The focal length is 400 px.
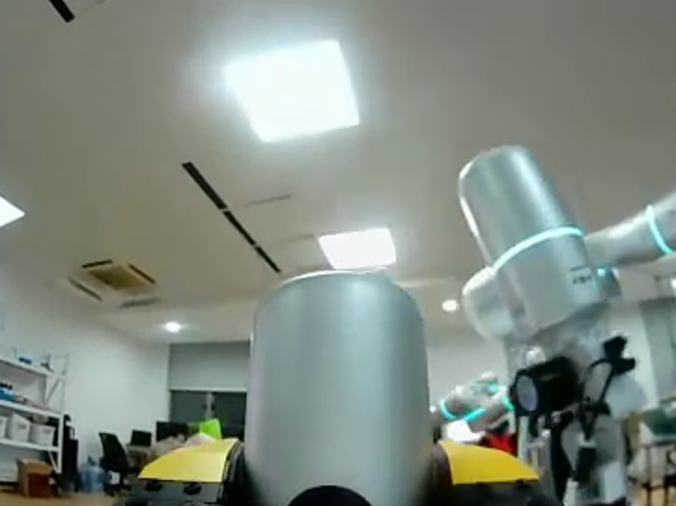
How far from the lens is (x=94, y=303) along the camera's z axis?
4.498 meters

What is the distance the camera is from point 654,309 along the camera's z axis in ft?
14.164

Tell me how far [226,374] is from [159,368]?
121.3cm

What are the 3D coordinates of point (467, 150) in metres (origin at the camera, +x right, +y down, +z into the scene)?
(0.847, -0.683, 2.447)

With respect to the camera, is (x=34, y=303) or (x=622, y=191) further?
(x=34, y=303)

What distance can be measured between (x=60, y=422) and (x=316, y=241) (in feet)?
12.357

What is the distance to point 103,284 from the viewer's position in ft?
13.356

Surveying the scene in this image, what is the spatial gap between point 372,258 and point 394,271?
0.377m

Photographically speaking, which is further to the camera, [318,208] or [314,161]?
[318,208]

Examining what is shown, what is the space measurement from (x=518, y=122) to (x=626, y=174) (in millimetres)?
1208

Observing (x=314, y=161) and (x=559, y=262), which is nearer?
(x=559, y=262)

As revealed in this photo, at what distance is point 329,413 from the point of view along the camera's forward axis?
81 mm

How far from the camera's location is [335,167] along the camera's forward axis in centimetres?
259.4

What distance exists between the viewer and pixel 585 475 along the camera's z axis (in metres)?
0.218

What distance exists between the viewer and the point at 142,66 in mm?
1744

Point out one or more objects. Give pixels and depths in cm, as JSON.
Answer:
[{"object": "smooth probe", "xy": [337, 374], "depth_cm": 8.6}]

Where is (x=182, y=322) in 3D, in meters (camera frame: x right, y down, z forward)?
(-2.115, 0.916, 5.016)

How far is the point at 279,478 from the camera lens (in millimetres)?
75
